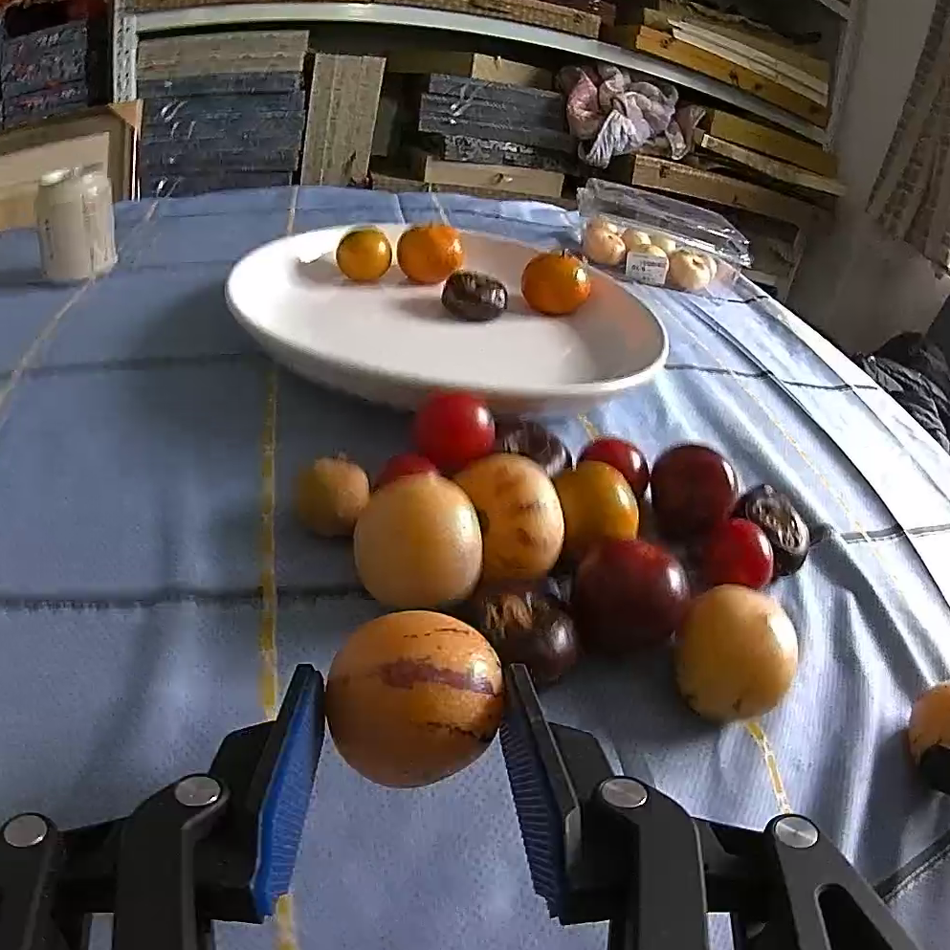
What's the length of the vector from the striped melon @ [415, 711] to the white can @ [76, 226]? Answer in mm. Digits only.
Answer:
436
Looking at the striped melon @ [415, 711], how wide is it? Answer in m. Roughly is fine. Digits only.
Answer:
0.03
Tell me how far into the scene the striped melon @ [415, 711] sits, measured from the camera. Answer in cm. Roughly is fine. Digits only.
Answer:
10
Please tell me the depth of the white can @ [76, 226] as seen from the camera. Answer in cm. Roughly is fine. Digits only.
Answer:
34
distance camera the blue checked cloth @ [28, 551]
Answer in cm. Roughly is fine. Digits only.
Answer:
19
